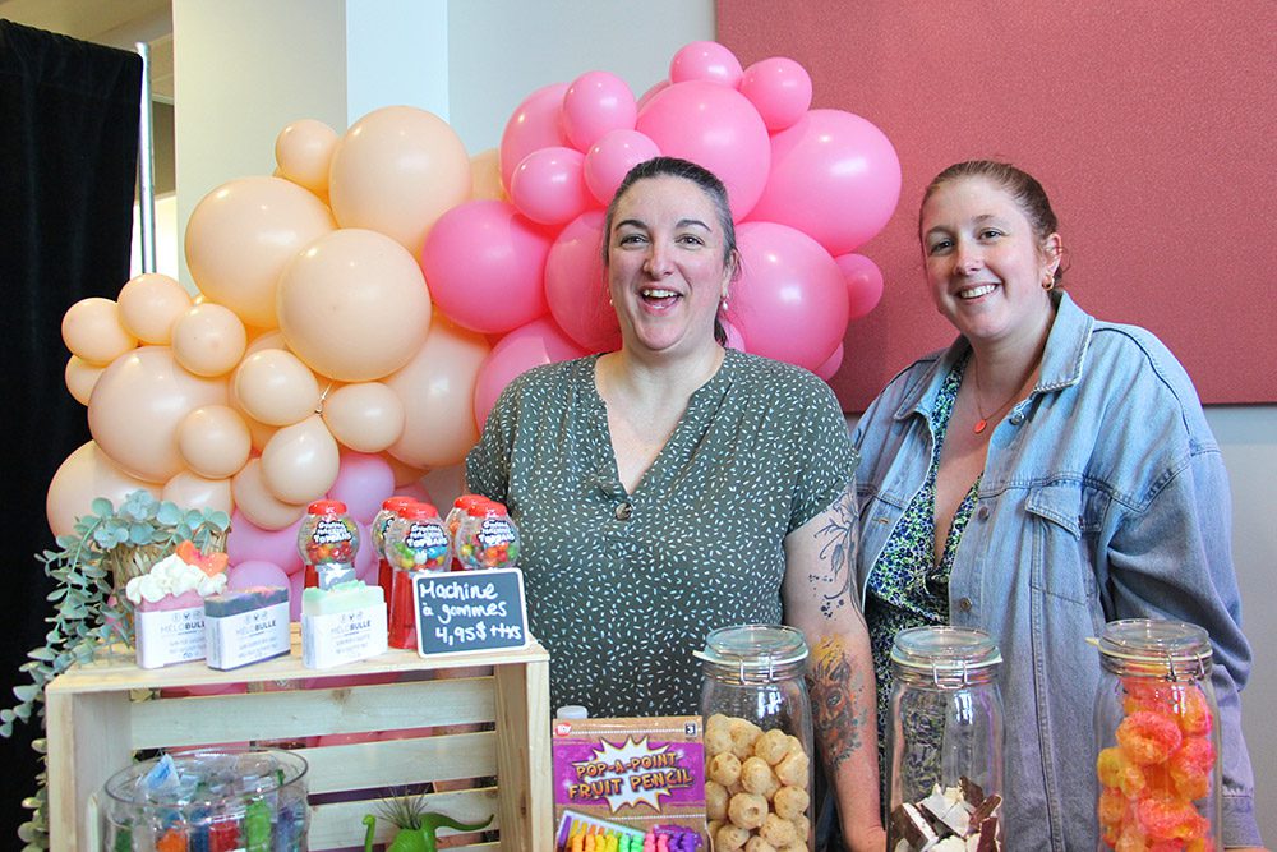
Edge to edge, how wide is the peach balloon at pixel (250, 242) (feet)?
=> Approximately 0.6 feet
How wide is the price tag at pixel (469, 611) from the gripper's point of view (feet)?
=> Approximately 0.3 feet
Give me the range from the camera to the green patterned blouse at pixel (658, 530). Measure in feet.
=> Approximately 5.7 feet
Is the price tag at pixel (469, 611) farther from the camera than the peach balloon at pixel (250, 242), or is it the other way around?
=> The peach balloon
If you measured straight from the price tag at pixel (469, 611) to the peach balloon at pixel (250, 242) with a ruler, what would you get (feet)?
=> Approximately 2.8 feet
